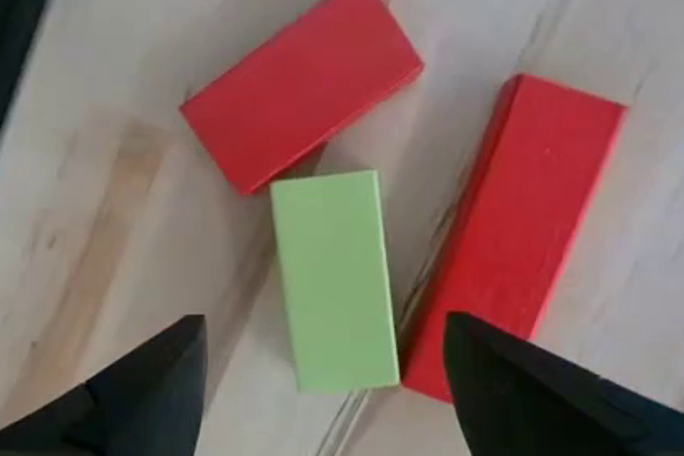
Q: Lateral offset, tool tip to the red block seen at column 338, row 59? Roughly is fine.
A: Right 5 mm
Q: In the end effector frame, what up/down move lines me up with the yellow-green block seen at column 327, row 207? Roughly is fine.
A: Up 12 mm
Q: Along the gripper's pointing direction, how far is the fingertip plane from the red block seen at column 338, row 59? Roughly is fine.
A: 59 mm
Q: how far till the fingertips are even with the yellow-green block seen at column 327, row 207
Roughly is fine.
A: 47 mm
